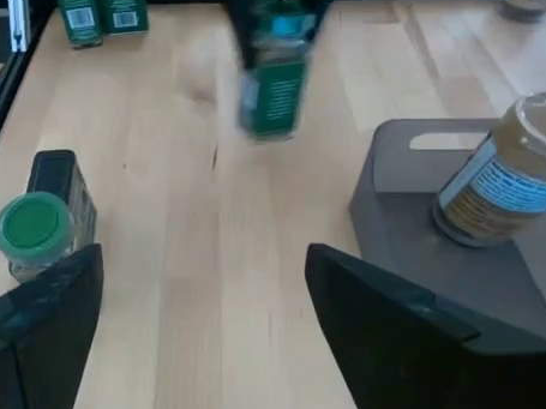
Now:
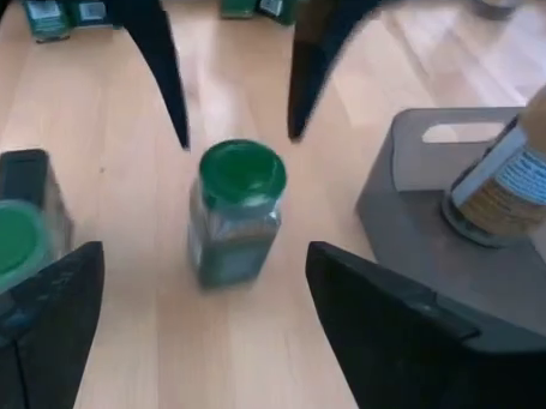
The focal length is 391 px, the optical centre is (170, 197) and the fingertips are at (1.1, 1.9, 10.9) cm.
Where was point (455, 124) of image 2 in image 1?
[442, 133]
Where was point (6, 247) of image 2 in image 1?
[36, 229]
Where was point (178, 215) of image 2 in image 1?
[188, 207]
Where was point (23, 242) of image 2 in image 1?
[48, 226]
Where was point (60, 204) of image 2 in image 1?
[85, 195]
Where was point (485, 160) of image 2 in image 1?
[465, 167]
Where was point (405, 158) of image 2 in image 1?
[387, 164]
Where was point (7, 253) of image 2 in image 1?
[37, 233]
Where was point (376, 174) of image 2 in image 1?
[363, 177]
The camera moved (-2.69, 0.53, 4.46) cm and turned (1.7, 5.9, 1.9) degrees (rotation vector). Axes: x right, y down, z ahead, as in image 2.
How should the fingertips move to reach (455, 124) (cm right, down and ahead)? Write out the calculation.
In image 1: (442, 133)
Lens distortion: small
Without the rotation = (442, 133) rotated by (-1.7, -5.9, -1.9) degrees = (383, 141)
Disparity in x = 383 − 455 = -72 px
Pixels from centre = 383 − 170 = 213 px
Depth = (focal length × move right − pixels from centre × move ahead) ÷ disparity = (391 × (-2.69) − 213 × 4.46) ÷ (-72) = (-1051.79 − 949.98) ÷ (-72) = -2001.77 ÷ (-72) = 27.8 cm
Right of the camera ≈ 20.6 cm
Down from the camera ≈ -5.3 cm
From the fingertips = (right, down, depth) − fingertips = (20.6, -5.3, 27.8) − (1.1, 1.9, 10.9) = (19.5, -7.2, 16.9) cm
If I closed now, would that point be between the fingertips? no
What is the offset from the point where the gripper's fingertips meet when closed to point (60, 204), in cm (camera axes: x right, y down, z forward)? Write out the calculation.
In image 1: (85, 195)
Lens distortion: small
Without the rotation = (85, 195) rotated by (-1.7, -5.9, -1.9) degrees = (42, 210)
Disparity in x = 42 − 60 = -18 px
Pixels from centre = 42 − 170 = -128 px
Depth = (focal length × move right − pixels from centre × move ahead) ÷ disparity = (391 × (-2.69) − (-128) × 4.46) ÷ (-18) = (-1051.79 − (-570.88)) ÷ (-18) = -480.91 ÷ (-18) = 26.7 cm
Right of the camera = (x − centre x) × depth ÷ focal length = (60 − 170) × 26.7 ÷ 391 = -7.5 cm
Down from the camera = (y − centre y) × depth ÷ focal length = (204 − 197) × 26.7 ÷ 391 = 0.5 cm
From the fingertips = (right, down, depth) − fingertips = (-7.5, 0.5, 26.7) − (1.1, 1.9, 10.9) = (-8.6, -1.4, 15.8) cm
If I closed now, would that point be between the fingertips? no
